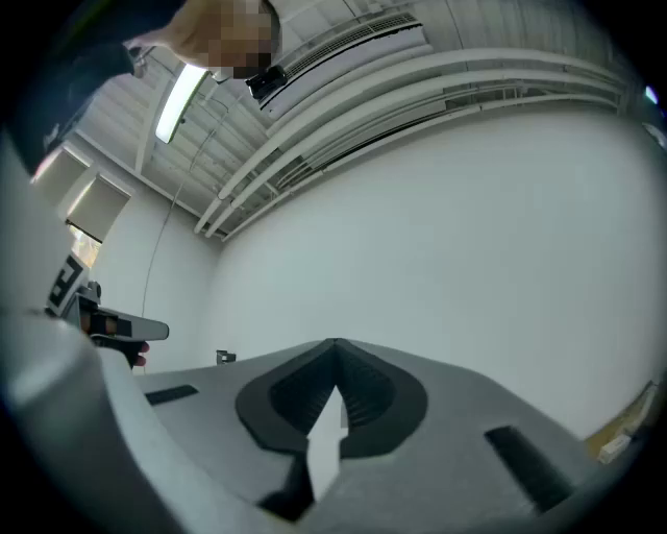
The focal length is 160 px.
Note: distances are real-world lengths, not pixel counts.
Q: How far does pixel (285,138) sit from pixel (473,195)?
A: 1174 millimeters
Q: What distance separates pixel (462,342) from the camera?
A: 398 millimeters
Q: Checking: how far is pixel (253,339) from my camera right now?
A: 917 millimeters
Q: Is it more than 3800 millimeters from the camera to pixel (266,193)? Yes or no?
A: No
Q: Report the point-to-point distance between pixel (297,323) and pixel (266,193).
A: 1617 millimeters
